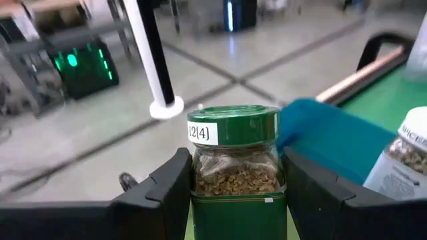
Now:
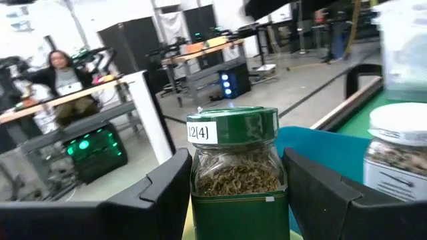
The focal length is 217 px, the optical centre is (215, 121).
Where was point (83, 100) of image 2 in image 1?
[70, 10]
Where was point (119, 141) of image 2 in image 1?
[110, 60]
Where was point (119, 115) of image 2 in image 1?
[110, 30]
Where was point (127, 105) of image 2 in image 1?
[119, 22]
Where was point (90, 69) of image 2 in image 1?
out of view
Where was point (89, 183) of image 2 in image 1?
[79, 98]
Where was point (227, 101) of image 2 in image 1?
[228, 35]
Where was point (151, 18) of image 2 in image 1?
out of view
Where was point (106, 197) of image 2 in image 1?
[97, 116]
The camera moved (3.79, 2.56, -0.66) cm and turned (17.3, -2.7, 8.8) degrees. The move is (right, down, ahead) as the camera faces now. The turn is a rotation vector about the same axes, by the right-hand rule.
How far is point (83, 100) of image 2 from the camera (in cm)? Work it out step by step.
Same point in image 1: (70, 10)
Lens distortion: small
With the camera's turn undone = (70, 10) rotated by (-17.3, 2.7, -8.8) degrees = (87, 105)
Shift in y = 105 - 100 = 5 px, too small to triangulate
Depth ≈ 235.7 cm
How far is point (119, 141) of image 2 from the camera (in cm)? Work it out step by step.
Same point in image 1: (110, 60)
Lens distortion: small
With the camera's turn undone = (110, 60) rotated by (-17.3, 2.7, -8.8) degrees = (122, 142)
Shift in x = 122 - 119 = 3 px, too small to triangulate
Depth ≈ 227.5 cm
